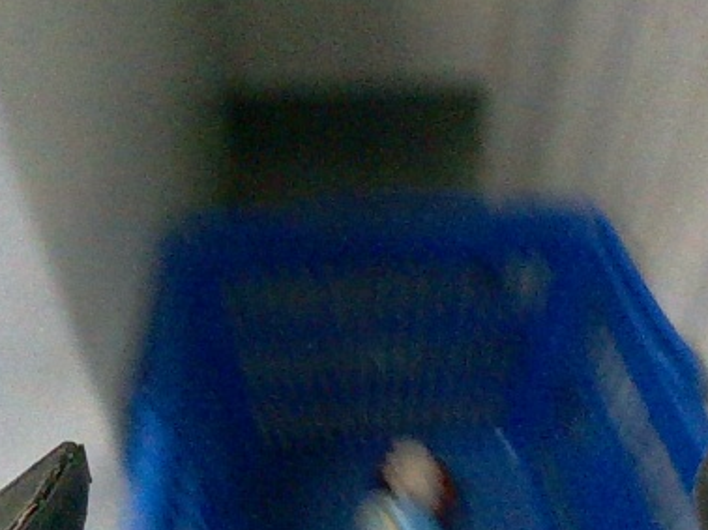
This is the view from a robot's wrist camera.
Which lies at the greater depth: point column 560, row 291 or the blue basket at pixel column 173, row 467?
Point column 560, row 291.

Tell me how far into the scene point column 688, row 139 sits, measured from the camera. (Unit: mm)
About 431 mm.

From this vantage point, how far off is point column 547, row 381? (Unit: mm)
About 582 mm.

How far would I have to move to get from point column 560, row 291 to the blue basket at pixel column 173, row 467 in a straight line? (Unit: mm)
About 277 mm.

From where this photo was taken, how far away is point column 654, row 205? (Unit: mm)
About 482 mm.

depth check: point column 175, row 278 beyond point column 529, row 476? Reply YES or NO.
NO.

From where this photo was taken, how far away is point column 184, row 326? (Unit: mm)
About 482 mm.

